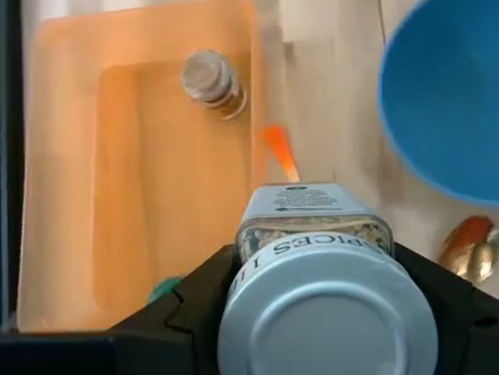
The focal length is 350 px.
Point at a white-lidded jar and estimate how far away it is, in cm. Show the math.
Pixel: (328, 327)
Opposite edges: (225, 308), (429, 308)
Apparent size = 429 - 225 = 204 px
Physical size ~ 4.0 cm
Distance from the camera = focal length * physical size / apparent size = 350 * 4.0 / 204 = 6.9 cm
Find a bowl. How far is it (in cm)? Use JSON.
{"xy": [497, 91], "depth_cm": 26.5}
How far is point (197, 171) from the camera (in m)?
0.31
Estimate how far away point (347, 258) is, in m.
0.07
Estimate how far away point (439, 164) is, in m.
0.24
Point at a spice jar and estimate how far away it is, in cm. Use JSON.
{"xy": [211, 82], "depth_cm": 26.1}
